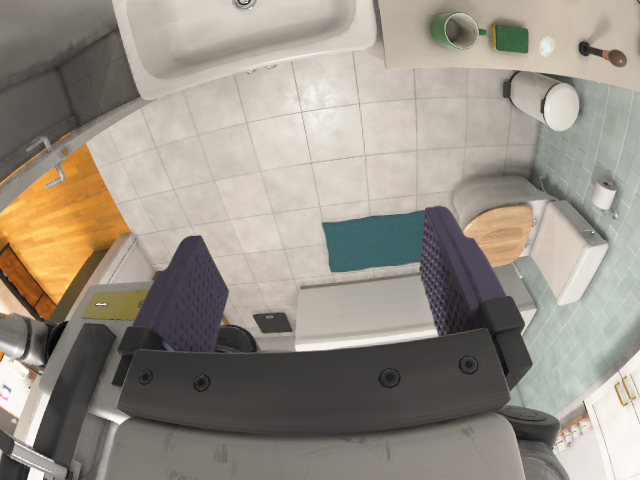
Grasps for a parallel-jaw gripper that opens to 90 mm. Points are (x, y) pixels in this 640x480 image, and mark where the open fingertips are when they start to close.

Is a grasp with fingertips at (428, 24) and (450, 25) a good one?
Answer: Yes

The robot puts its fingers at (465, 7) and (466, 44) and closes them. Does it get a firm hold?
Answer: No

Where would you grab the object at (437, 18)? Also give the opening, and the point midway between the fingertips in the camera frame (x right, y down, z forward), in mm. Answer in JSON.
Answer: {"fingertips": [[442, 47], [443, 9]], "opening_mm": 84, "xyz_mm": [250, -429, 464]}

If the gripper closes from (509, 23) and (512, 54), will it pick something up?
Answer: Yes

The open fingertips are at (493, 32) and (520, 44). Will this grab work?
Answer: No

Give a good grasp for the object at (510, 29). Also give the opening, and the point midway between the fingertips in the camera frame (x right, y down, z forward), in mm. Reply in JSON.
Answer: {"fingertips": [[507, 22], [507, 54]], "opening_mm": 84, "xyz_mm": [446, -478, 497]}

